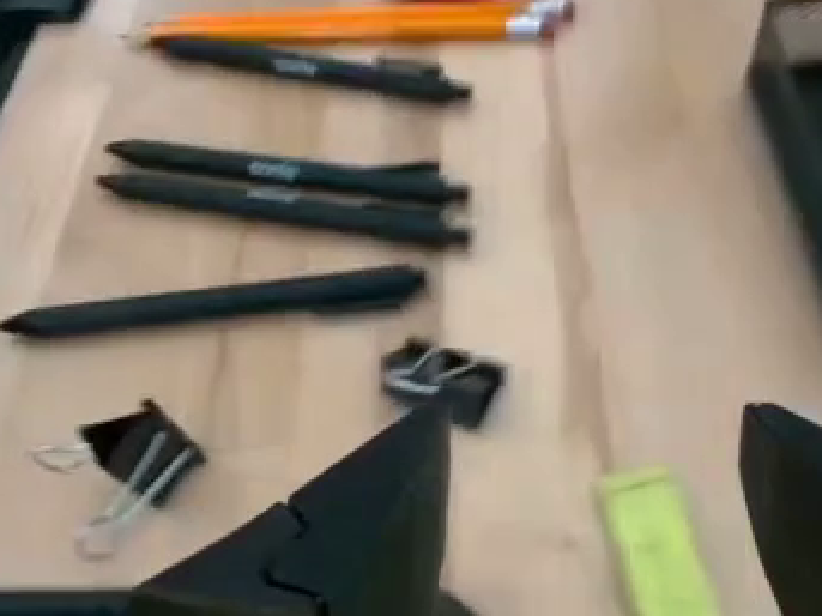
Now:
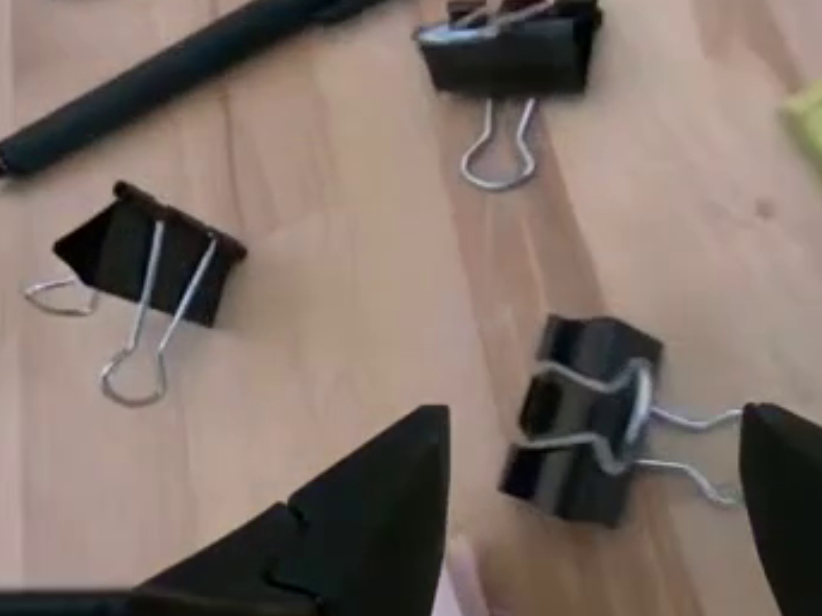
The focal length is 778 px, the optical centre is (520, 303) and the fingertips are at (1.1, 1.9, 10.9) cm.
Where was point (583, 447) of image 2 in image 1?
out of view
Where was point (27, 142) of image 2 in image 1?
[52, 318]
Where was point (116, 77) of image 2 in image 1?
[142, 296]
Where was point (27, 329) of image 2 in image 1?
out of view
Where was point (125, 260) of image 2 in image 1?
[131, 453]
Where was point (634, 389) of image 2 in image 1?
out of view
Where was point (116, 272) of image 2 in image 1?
[122, 460]
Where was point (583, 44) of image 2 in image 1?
[486, 398]
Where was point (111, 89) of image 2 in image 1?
[136, 303]
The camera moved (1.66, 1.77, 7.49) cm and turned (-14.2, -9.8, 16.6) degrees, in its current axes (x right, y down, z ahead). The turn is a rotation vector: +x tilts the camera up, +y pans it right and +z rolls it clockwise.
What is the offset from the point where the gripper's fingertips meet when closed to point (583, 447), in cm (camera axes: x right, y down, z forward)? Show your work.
Match in image 1: out of view, so can't triangulate
Depth by eye ≈ 12.5 cm
Right of the camera = (x - centre x) × depth / focal length = (583 - 520) × 12.5 / 778 = 1.0 cm
Down from the camera = (y - centre y) × depth / focal length = (447 - 303) × 12.5 / 778 = 2.3 cm
Offset = (right, down, depth) - fingertips = (1.0, 2.3, 12.5) - (1.1, 1.9, 10.9) = (-0.1, 0.4, 1.6) cm
Between the fingers? maybe
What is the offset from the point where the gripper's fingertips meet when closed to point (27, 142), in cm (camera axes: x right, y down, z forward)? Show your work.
Match in image 1: (52, 318)
Lens distortion: small
Without the rotation = (52, 318) rotated by (14.2, 9.8, -16.6) degrees = (209, 238)
Shift in x = 209 - 27 = 182 px
Pixels from centre = 209 - 520 = -311 px
Depth = (focal length × move right - pixels from centre × move ahead) / shift = (778 × 1.66 - (-311) × 7.49) / 182 = (1291.48 - (-2329.39)) / 182 = 3620.87 / 182 = 19.9 cm
Right of the camera = (x - centre x) × depth / focal length = (27 - 520) × 19.9 / 778 = -12.6 cm
Down from the camera = (y - centre y) × depth / focal length = (142 - 303) × 19.9 / 778 = -4.1 cm
Offset = (right, down, depth) - fingertips = (-12.6, -4.1, 19.9) - (1.1, 1.9, 10.9) = (-13.7, -6.0, 9.0) cm
Between the fingers? no
